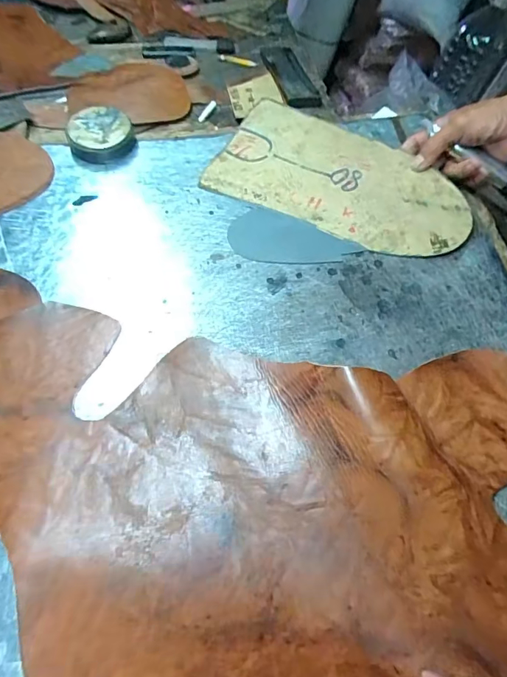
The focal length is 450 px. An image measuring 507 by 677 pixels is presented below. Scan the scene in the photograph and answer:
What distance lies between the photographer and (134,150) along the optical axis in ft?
1.81

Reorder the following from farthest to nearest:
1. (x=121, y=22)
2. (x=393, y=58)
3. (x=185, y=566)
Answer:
(x=393, y=58) > (x=121, y=22) > (x=185, y=566)

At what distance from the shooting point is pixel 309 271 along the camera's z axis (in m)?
0.48

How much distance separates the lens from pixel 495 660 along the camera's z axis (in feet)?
0.96

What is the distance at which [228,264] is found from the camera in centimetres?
47.6

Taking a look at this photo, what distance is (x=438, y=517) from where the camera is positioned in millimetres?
326

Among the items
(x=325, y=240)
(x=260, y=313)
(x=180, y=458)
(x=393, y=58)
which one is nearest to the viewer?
(x=180, y=458)

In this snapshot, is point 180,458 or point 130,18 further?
point 130,18

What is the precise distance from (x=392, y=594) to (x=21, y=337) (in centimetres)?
37.2

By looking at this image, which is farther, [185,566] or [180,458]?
[180,458]

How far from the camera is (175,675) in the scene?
0.866 feet

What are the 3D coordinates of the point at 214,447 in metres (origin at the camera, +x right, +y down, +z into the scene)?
(-0.032, 0.089, 0.371)

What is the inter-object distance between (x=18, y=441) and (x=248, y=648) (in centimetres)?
23.0

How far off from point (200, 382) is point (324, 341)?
12.6 centimetres

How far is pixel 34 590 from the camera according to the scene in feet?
0.96

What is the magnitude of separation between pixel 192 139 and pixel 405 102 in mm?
1342

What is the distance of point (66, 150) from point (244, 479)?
443mm

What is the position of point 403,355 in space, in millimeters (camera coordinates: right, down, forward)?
(142, 16, 428)

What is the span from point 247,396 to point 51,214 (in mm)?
309

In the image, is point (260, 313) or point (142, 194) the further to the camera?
point (142, 194)

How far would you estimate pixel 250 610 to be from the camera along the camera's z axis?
309 mm

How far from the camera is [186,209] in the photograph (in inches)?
20.16

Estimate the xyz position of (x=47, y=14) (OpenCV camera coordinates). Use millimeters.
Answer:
(-352, -554, 772)
